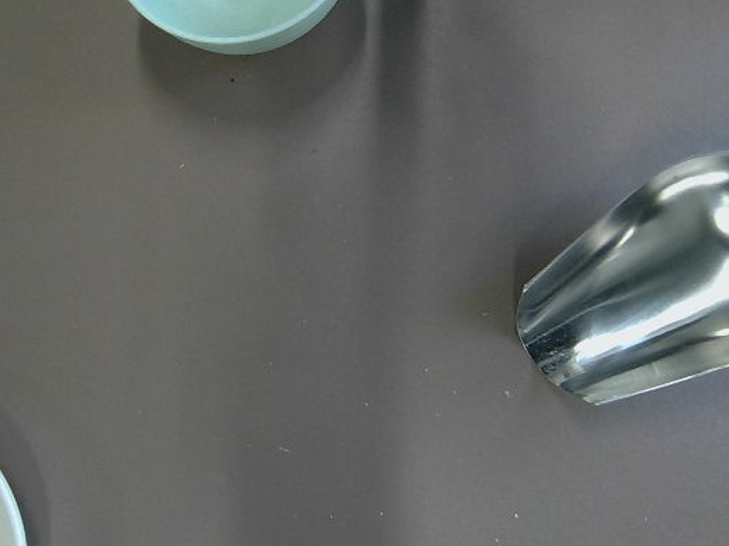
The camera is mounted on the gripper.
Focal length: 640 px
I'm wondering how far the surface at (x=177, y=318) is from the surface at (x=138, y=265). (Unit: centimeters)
3.9cm
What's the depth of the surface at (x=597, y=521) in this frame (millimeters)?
338mm
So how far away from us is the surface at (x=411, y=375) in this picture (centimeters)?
35.0cm
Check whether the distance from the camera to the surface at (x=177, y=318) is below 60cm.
yes
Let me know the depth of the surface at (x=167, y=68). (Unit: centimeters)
37.4cm
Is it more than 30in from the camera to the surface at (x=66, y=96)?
no
